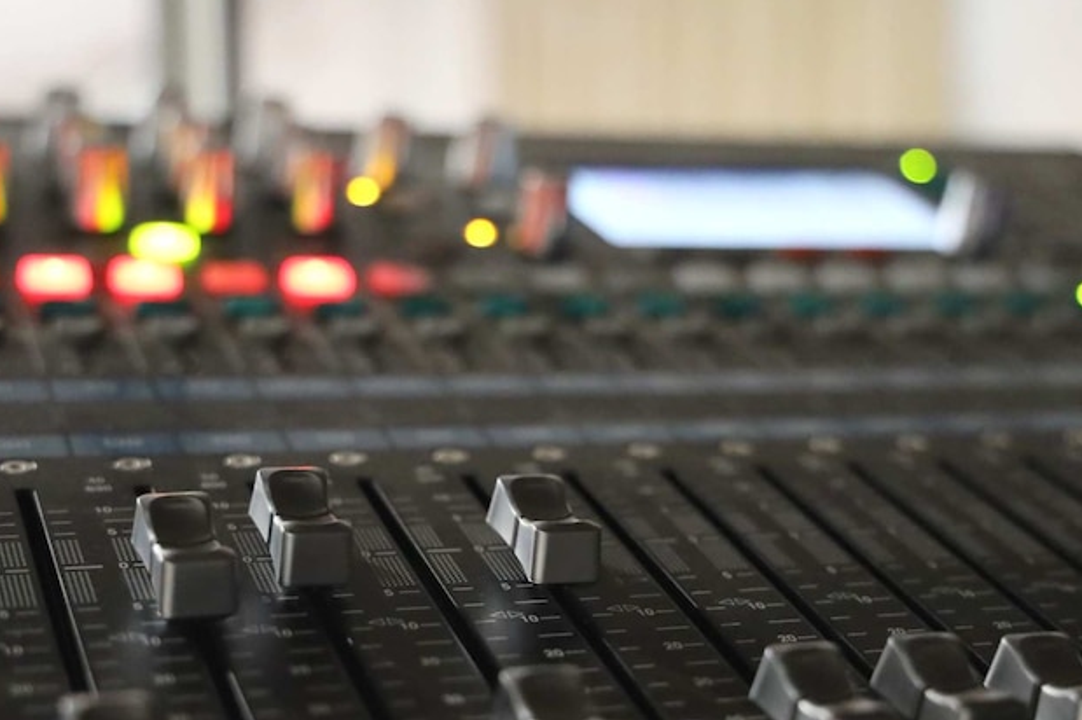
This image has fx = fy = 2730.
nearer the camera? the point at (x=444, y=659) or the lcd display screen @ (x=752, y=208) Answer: point at (x=444, y=659)
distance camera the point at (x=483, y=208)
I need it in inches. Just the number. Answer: 24.2
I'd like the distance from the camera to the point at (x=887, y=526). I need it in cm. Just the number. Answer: 46.5
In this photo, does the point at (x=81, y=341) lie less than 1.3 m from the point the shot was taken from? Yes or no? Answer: Yes
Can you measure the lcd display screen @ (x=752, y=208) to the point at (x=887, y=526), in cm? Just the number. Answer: 18.8
